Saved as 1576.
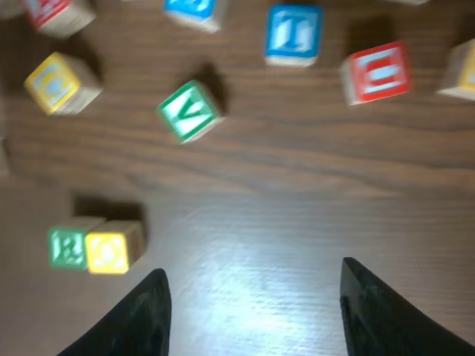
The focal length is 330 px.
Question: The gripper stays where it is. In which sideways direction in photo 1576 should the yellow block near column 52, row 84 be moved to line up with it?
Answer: right

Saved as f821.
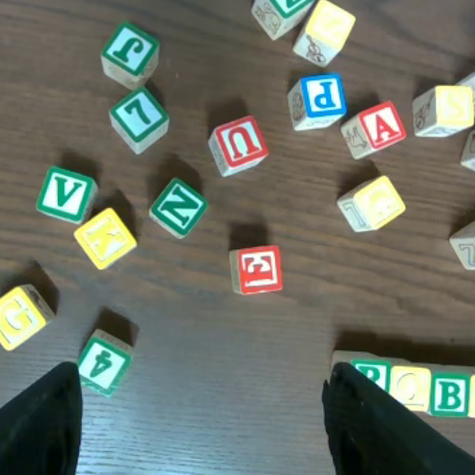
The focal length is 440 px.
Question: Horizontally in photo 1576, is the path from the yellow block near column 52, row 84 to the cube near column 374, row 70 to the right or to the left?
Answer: right

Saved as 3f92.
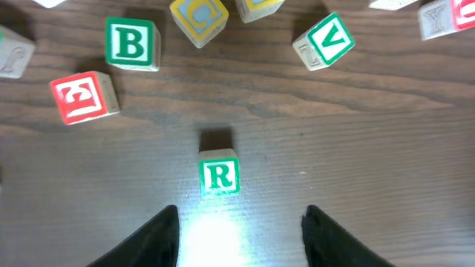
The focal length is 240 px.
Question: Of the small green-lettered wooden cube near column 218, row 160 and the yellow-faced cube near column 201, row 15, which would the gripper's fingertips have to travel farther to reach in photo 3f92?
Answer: the yellow-faced cube

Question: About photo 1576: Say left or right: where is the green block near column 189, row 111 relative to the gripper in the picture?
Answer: left

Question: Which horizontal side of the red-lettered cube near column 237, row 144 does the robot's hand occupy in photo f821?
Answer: left

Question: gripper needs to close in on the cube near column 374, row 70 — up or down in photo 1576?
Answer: up

